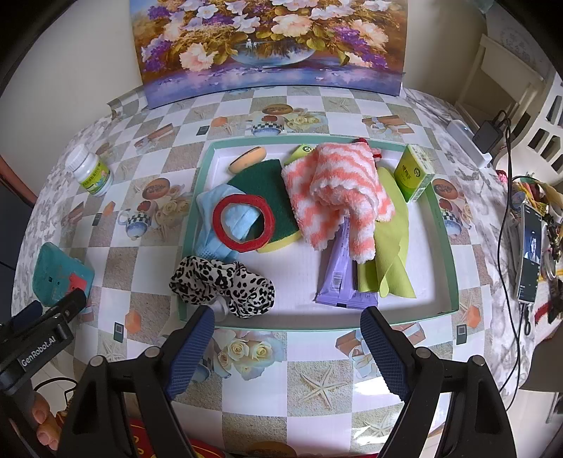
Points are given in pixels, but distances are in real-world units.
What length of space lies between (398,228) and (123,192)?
0.409 metres

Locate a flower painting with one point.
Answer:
(271, 46)

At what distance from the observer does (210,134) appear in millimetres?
314

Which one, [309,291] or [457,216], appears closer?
[309,291]

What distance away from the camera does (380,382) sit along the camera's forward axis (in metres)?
0.180

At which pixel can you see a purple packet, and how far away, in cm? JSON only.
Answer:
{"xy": [338, 275], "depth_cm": 20.7}

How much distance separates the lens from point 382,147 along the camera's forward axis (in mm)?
262

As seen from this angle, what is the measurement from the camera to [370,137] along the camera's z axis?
30.0 centimetres

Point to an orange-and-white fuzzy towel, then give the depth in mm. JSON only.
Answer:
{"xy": [338, 187], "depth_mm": 146}

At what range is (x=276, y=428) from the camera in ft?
0.543

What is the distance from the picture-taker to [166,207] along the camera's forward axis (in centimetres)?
26.4

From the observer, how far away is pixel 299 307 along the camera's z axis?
212 mm

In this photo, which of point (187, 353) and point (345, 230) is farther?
point (345, 230)

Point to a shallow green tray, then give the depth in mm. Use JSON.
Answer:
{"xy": [428, 258], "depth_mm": 223}

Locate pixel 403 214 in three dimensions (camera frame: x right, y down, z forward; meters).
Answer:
(0.138, -0.039, 0.223)

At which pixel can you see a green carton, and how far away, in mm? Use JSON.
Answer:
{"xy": [413, 173], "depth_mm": 211}

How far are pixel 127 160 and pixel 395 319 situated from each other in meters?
0.509

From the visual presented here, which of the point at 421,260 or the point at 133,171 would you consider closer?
the point at 421,260

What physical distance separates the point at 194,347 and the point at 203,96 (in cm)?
49.9

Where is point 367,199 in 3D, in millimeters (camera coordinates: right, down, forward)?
(57, -34, 140)

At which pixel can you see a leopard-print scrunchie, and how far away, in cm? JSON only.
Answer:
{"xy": [222, 282], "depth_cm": 17.0}

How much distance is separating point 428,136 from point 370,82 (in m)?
0.173

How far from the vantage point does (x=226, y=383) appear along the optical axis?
0.187m
